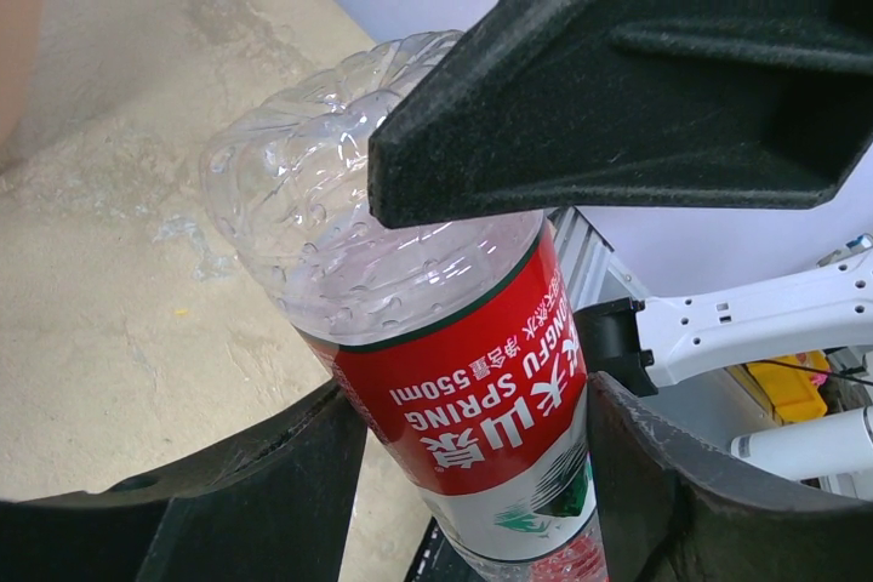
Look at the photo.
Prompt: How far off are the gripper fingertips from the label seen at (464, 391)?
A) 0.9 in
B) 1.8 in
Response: B

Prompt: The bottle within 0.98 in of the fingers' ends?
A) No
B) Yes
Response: A

